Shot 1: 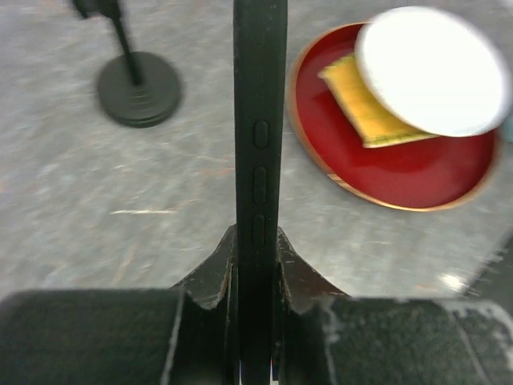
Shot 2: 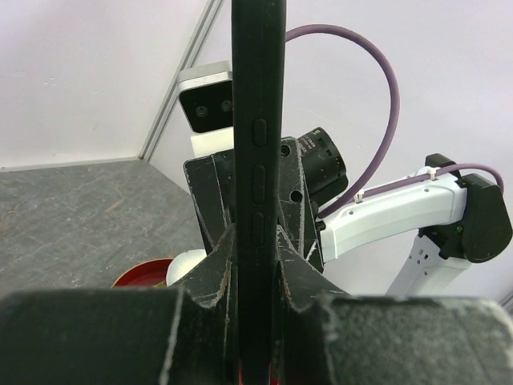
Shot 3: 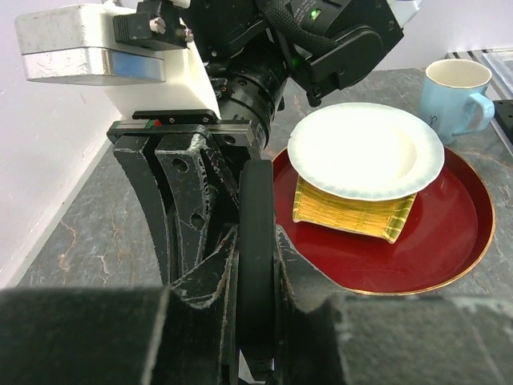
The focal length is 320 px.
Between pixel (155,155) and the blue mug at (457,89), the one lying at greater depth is the blue mug at (457,89).
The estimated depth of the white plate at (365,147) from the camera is 468mm.
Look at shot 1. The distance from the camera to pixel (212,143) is 401mm.
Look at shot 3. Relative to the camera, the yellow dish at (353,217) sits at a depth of 395mm.
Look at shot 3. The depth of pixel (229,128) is 150mm.
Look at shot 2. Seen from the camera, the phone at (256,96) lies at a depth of 76mm.
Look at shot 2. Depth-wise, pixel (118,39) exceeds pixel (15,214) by 155mm.
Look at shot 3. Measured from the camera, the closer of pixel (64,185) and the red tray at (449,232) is the red tray at (449,232).
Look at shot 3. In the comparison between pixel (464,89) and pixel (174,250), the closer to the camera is pixel (174,250).
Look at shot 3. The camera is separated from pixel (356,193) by 381mm.
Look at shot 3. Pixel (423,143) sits 430mm from the camera.
